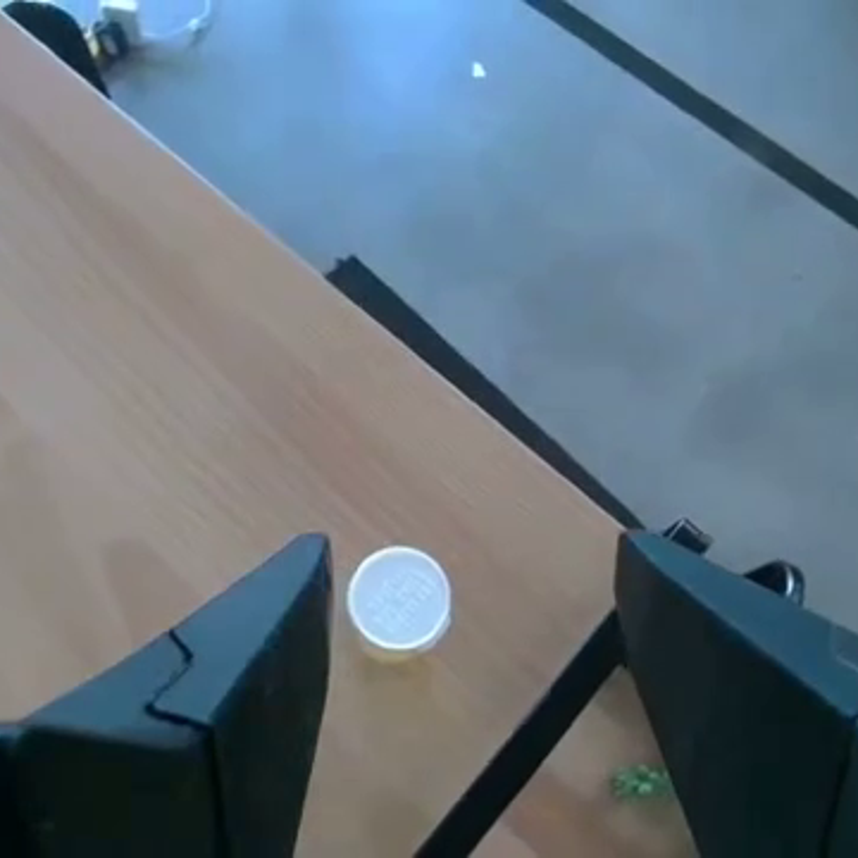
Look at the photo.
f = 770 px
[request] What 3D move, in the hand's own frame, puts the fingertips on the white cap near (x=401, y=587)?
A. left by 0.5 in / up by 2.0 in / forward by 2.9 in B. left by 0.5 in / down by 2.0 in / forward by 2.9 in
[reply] B
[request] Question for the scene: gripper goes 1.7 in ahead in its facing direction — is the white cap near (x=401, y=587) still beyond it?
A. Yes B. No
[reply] A
